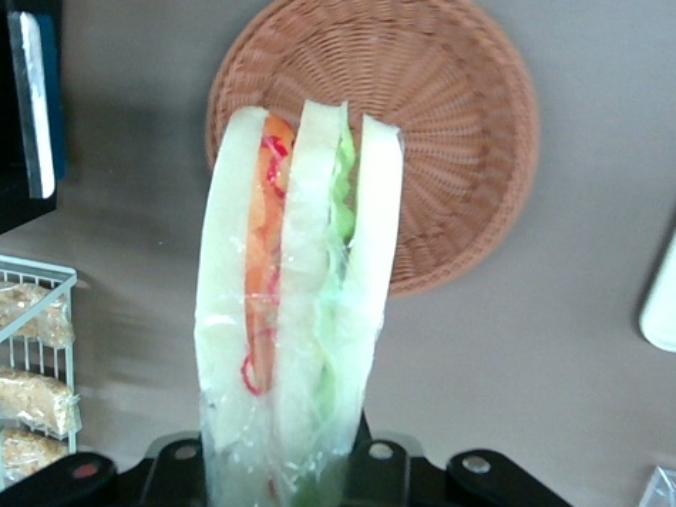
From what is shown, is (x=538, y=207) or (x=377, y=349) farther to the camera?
(x=377, y=349)

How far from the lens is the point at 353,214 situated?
125 millimetres

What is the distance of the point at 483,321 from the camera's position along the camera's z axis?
0.59 m

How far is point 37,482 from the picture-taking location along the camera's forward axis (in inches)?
4.21

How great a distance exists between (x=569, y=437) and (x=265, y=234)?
625mm

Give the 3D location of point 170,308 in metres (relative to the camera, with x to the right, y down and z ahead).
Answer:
(-0.193, 0.062, 0.635)

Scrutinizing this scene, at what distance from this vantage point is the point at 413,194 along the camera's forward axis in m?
0.54

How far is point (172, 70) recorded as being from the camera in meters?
0.53

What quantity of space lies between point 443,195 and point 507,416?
27.6cm

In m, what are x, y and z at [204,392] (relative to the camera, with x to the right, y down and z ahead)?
(-0.027, 0.028, 0.114)

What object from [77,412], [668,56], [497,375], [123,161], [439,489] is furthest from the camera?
[77,412]

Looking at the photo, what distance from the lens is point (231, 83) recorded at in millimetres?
484

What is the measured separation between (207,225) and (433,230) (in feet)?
1.45

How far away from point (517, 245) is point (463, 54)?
0.20 metres

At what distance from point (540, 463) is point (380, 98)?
46.0cm

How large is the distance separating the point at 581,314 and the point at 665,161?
0.562 ft

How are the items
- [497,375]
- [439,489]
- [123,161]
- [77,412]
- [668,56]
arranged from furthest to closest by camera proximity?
[77,412], [497,375], [123,161], [668,56], [439,489]

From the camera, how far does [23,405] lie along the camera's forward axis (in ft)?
2.19

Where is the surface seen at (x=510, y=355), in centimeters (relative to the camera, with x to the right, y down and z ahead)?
(18.7, 11.0, 60.6)

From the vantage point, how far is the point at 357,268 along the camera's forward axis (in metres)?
0.12

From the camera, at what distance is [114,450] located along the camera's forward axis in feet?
2.39

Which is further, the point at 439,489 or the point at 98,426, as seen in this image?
the point at 98,426
